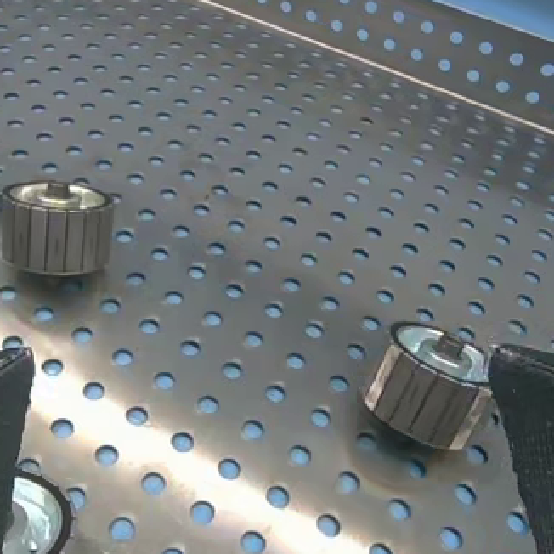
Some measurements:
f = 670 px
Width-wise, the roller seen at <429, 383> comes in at 3 cm.
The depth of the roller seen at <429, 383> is 19 cm.
